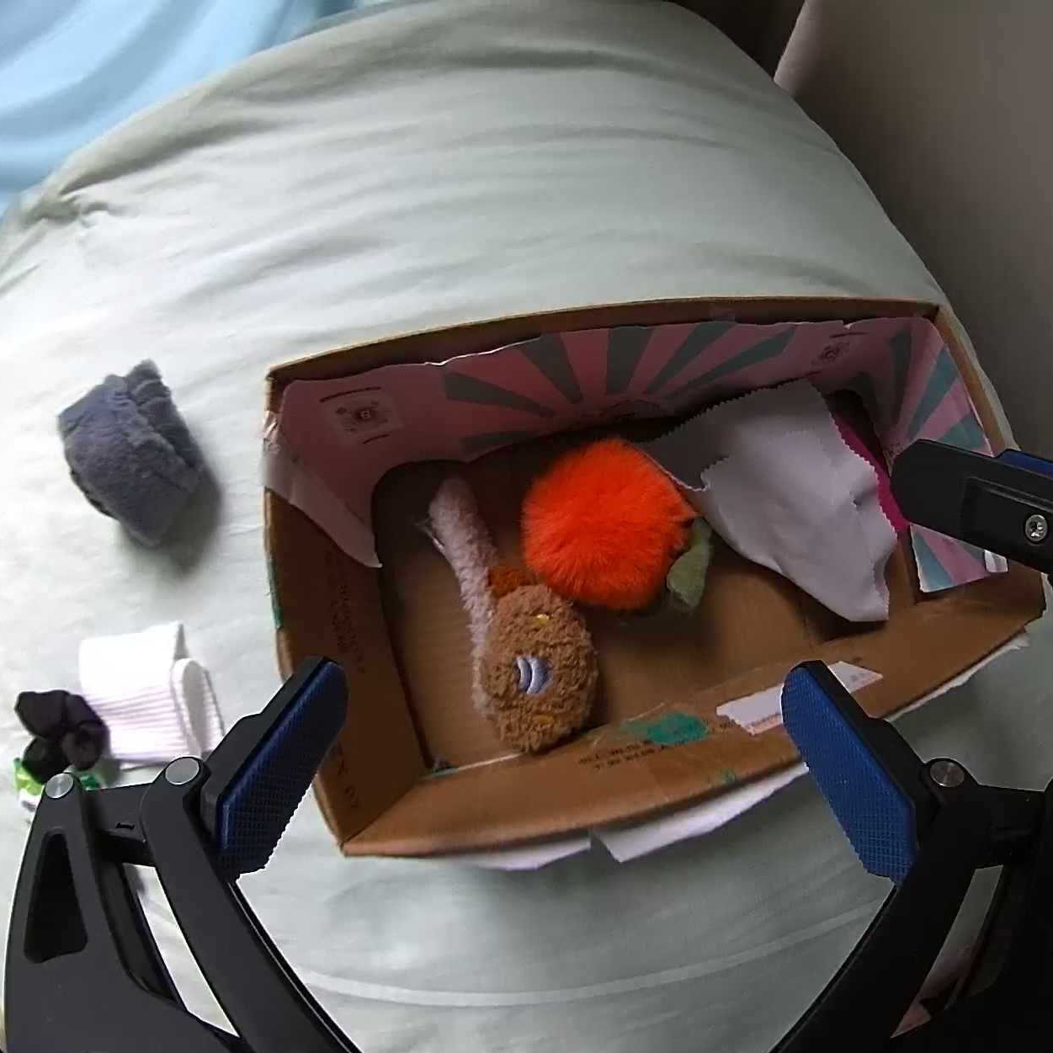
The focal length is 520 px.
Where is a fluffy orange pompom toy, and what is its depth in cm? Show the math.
Location: (606, 518)
Opposite edges: (565, 597), (642, 452)
Size in pixels = sqrt((642 - 565)^2 + (597 - 452)^2) = 164 px
Actual size: about 6.2 cm
Distance from the camera = focal length * actual size / size in pixels = 520 * 6.2 / 164 = 19.7 cm
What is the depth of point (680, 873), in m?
0.19
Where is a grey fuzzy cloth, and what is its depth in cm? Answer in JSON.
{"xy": [134, 457], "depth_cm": 16.2}
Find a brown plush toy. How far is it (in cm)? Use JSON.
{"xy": [535, 667], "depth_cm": 18.9}
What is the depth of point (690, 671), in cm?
20.9
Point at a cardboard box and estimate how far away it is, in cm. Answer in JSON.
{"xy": [662, 750], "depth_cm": 16.1}
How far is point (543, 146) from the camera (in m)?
0.27
